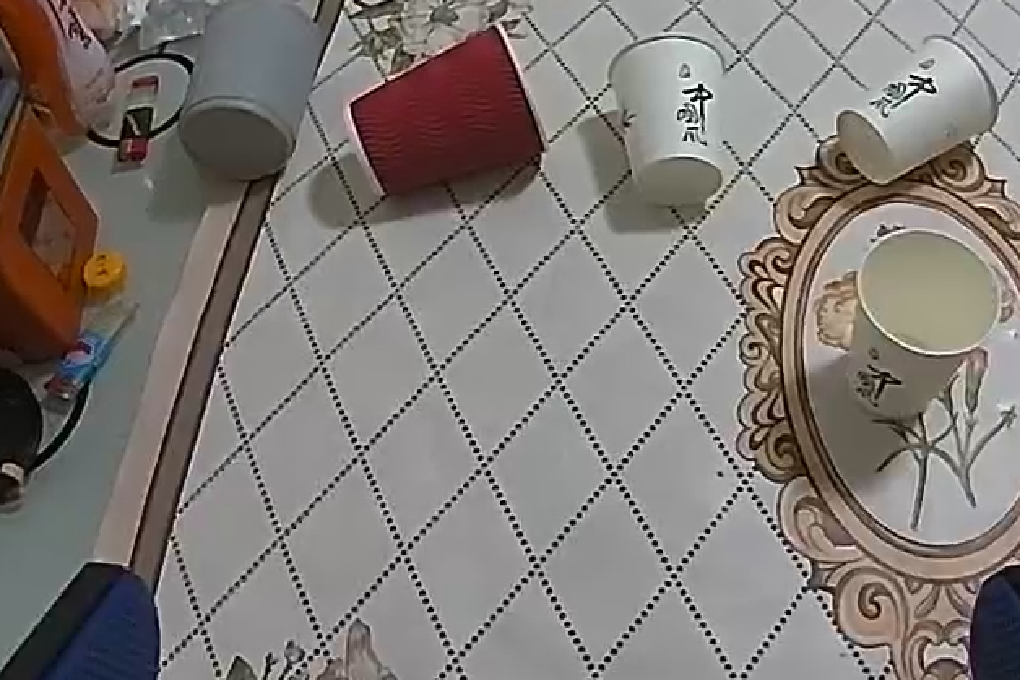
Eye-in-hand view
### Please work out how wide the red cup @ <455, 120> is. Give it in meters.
0.106 m

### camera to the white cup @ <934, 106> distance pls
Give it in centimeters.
58.2 cm

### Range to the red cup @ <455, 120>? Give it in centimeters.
59.1 cm

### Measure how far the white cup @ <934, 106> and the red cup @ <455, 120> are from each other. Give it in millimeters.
295 mm

